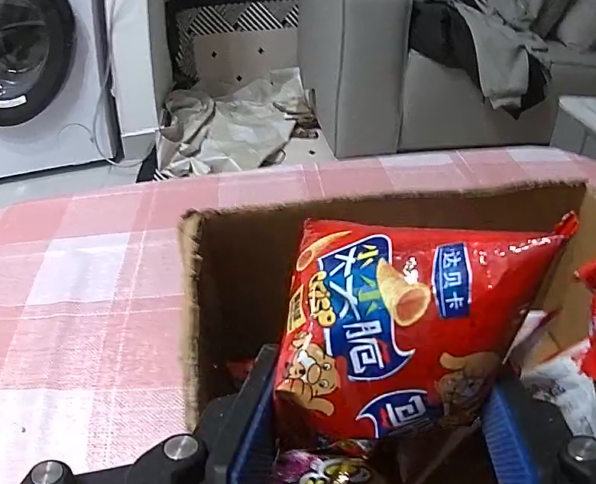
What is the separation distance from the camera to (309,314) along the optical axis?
104 mm

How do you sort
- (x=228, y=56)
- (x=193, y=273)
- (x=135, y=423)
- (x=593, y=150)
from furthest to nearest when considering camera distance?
(x=228, y=56), (x=593, y=150), (x=135, y=423), (x=193, y=273)

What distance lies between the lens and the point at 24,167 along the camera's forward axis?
227.4 centimetres

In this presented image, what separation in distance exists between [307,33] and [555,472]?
262.3cm

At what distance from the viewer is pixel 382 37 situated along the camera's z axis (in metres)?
1.788

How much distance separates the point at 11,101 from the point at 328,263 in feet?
8.135

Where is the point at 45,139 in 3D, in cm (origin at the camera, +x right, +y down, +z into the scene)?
(-138.0, -53.1, 222.0)

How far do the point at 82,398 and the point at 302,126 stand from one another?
2.369 meters

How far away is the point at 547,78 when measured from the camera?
1.774 metres

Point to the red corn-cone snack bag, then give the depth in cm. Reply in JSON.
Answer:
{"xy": [397, 323], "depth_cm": 9.4}

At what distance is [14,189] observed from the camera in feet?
7.234

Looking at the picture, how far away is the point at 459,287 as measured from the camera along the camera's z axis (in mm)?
91

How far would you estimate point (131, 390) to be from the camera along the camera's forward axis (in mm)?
342

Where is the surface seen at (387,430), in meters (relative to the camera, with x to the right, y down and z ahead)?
(0.019, 0.042, 0.098)

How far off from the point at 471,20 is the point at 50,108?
2.080m

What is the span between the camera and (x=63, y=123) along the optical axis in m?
2.200

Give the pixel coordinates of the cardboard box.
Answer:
(214, 338)

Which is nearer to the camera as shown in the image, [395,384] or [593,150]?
[395,384]

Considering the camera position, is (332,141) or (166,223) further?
(332,141)
